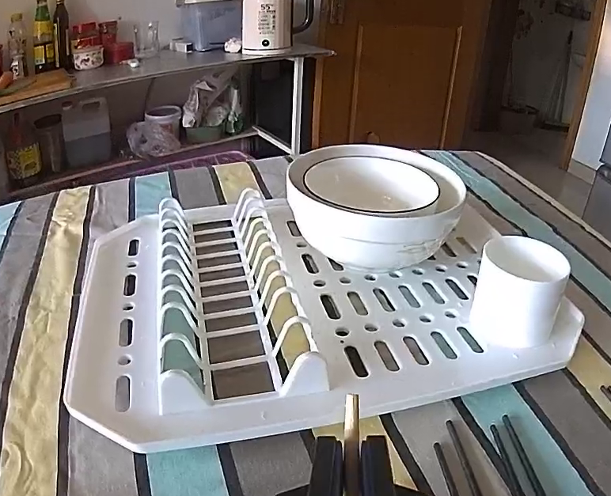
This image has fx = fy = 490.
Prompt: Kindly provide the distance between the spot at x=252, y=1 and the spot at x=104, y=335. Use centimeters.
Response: Straight line: 121.2 centimeters.

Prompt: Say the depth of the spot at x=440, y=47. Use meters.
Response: Depth: 1.766 meters.

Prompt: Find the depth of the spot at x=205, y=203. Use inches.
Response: Around 21.3 inches.

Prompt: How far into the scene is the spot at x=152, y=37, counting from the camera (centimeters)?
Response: The camera is 147.4 centimeters from the spot at x=152, y=37.

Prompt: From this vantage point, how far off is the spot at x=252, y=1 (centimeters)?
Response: The camera is 127.2 centimeters from the spot at x=252, y=1.

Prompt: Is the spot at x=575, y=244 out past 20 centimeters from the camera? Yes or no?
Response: Yes.

